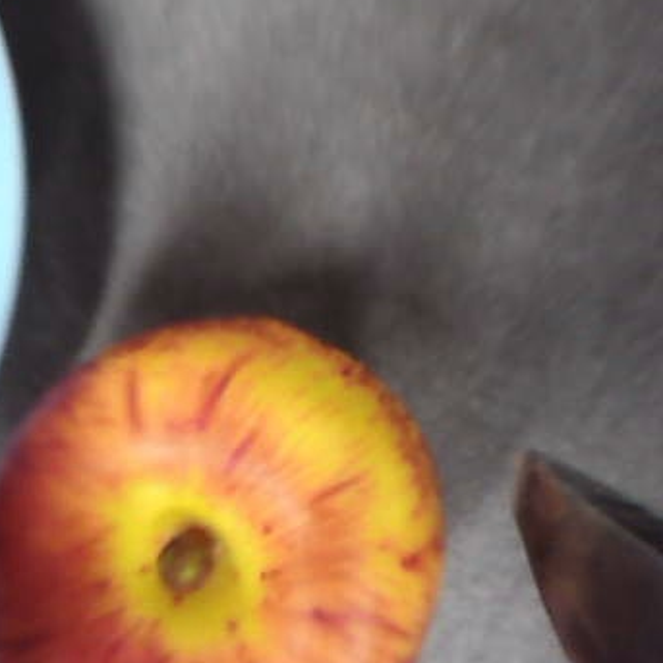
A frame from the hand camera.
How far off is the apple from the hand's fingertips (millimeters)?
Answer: 19
